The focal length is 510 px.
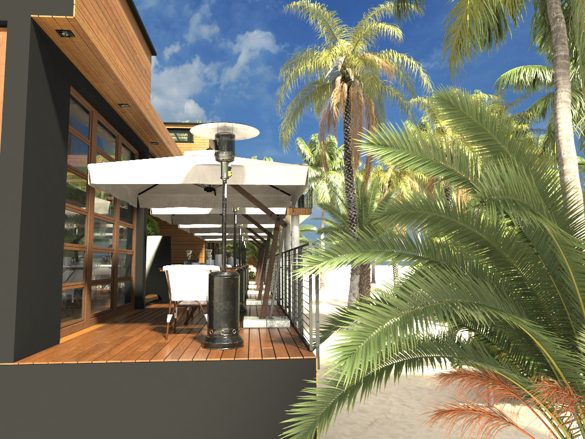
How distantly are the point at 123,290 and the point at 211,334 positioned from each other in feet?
13.2

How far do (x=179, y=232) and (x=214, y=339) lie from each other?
18.1 metres

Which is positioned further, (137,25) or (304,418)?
(137,25)

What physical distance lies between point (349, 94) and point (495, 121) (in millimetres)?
16185

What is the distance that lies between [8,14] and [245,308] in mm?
5267

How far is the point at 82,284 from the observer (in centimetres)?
627

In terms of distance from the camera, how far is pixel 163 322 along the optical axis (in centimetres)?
701

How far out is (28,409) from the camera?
13.6 ft

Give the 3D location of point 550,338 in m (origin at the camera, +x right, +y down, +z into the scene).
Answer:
(1.81, 0.90, 3.56)

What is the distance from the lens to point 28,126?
14.5ft

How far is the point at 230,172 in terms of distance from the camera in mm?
5090

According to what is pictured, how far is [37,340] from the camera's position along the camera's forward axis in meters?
4.64

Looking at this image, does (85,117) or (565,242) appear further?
(85,117)

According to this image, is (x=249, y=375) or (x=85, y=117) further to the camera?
(x=85, y=117)

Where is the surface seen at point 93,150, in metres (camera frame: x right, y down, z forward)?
(-2.61, -0.78, 6.67)

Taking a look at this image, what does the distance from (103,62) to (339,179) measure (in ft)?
152

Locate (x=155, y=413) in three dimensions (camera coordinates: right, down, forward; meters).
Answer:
(-1.14, 1.69, 4.21)

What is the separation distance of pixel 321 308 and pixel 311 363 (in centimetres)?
2491

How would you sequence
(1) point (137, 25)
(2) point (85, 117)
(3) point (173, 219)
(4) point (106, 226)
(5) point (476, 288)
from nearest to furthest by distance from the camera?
(5) point (476, 288) → (2) point (85, 117) → (4) point (106, 226) → (1) point (137, 25) → (3) point (173, 219)

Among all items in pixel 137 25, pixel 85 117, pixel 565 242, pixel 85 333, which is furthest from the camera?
pixel 137 25

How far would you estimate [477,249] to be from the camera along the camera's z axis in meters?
4.95

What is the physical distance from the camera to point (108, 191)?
625 cm

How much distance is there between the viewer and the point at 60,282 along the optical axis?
519 cm
